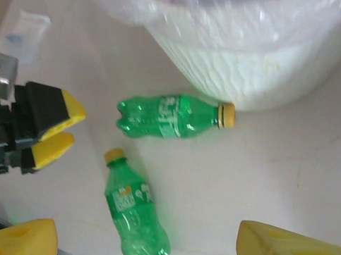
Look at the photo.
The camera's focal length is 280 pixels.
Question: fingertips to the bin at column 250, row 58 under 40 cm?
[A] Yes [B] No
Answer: A

